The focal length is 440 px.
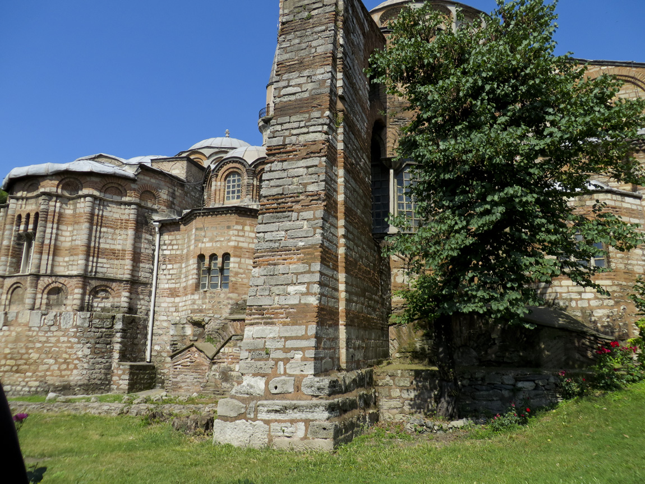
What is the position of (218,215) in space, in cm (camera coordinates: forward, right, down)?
(1805, -424, -107)

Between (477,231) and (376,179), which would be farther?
(376,179)

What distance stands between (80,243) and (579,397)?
18761 millimetres

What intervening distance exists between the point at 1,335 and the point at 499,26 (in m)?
20.5

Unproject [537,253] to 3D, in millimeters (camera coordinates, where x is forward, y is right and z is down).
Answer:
(7609, 3697, 193)

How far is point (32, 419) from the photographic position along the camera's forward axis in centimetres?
962

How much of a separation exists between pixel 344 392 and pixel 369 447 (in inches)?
36.3

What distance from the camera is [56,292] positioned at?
18.5 meters

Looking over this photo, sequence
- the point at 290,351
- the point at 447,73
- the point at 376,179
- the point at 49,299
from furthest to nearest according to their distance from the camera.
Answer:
1. the point at 49,299
2. the point at 376,179
3. the point at 447,73
4. the point at 290,351

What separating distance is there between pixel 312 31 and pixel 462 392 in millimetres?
8309

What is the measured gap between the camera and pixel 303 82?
27.7ft

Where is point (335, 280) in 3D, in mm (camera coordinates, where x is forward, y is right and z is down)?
(7773, 231, 670)

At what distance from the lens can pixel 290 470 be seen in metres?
5.56

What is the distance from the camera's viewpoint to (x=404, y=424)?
8.37 meters

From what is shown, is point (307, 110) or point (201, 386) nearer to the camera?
point (307, 110)

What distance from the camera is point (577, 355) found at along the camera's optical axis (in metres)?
10.3

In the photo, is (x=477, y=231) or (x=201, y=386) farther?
(x=201, y=386)

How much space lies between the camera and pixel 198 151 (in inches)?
1186

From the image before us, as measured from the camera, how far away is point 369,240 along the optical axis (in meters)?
9.84

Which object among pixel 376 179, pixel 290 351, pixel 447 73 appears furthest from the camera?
pixel 376 179

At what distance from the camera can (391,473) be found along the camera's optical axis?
5516 millimetres

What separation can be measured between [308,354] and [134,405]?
714cm

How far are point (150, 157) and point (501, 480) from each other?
26.6m
